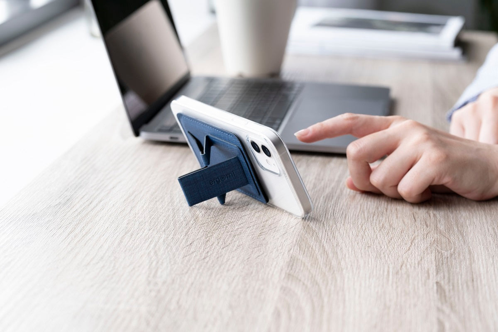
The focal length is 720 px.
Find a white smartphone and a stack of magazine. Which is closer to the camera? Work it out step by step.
White smartphone: at (258, 153), depth ≈ 58.6 cm
Stack of magazine: at (375, 33), depth ≈ 96.9 cm
Depths: 58.6 < 96.9
Closer to the camera: white smartphone
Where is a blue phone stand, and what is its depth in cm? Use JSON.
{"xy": [217, 164], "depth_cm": 60.6}
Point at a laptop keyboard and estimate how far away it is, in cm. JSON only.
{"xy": [250, 100], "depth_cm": 79.2}
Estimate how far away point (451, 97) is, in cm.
82.3
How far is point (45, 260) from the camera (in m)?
0.571
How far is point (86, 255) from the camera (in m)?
0.576
